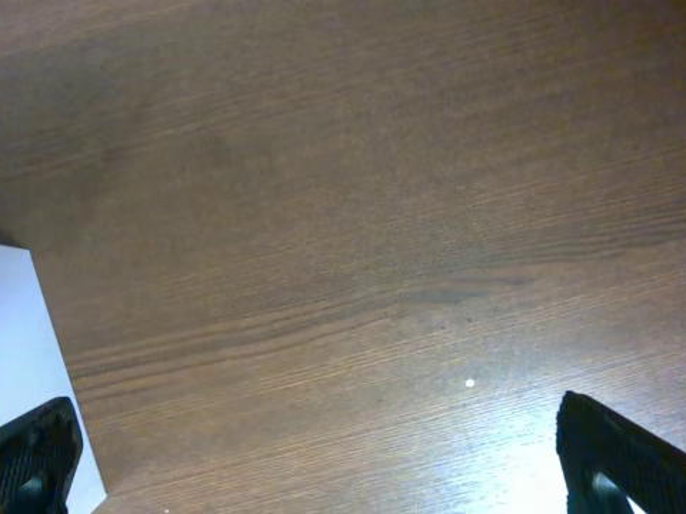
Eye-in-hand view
**What's the straight distance from the spot at pixel (326, 70) over to the spot at pixel (660, 336), in meters? Answer in JSON.**
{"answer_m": 0.316}

**Estimate how far from the lens the spot at pixel (616, 196) is. Answer in meters. Answer in JSON.**
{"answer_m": 0.364}

**What's the camera's distance to the spot at pixel (339, 317), in meters? Answer in JSON.**
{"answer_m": 0.339}

**If I'm looking through this camera, how far away is the spot at pixel (660, 336), in meters? Answer in JSON.**
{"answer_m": 0.357}

**Estimate how far from the lens the spot at pixel (326, 70) is. Answer in meters. Answer in JSON.**
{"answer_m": 0.355}

**Where along the depth axis is the spot at pixel (219, 350), counting from the camera, in meters? Answer in JSON.**
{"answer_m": 0.329}

